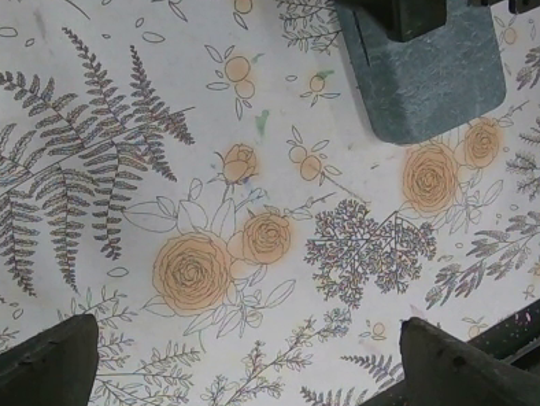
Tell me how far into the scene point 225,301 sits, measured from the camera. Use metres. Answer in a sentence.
Point 225,301 has a depth from the camera of 0.264 m.

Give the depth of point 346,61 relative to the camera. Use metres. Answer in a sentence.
The estimated depth of point 346,61 from the camera is 0.283 m.

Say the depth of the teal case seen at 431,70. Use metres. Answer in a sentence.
The estimated depth of the teal case seen at 431,70 from the camera is 0.262 m.

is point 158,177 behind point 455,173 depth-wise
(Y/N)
N

